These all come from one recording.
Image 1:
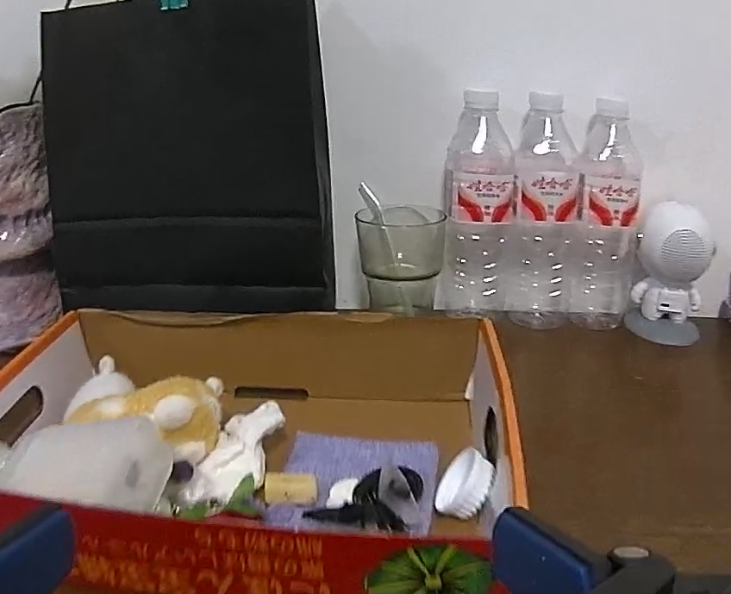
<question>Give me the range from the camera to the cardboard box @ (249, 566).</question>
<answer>11 in, roughly.</answer>
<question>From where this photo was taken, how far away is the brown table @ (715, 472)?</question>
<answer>Somewhere near 16 in.</answer>
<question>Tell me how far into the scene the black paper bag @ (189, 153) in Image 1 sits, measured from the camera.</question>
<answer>Somewhere near 20 in.</answer>
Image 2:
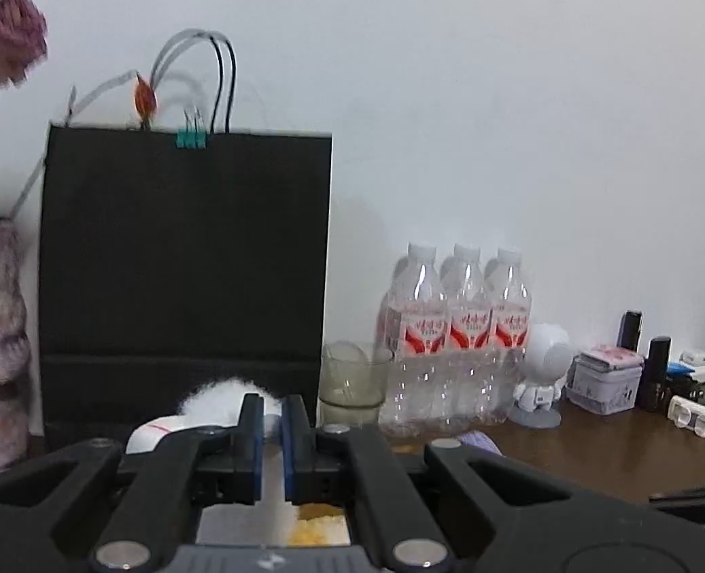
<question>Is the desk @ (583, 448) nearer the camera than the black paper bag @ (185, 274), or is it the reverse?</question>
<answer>The closer one is the black paper bag.</answer>
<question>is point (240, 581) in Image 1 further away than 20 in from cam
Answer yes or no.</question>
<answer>no</answer>
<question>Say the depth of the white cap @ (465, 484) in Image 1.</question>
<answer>I'd estimate 14 in.</answer>
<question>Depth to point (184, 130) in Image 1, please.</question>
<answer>Roughly 20 in from the viewpoint.</answer>
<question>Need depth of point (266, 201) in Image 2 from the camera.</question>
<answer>I'd estimate 17 in.</answer>
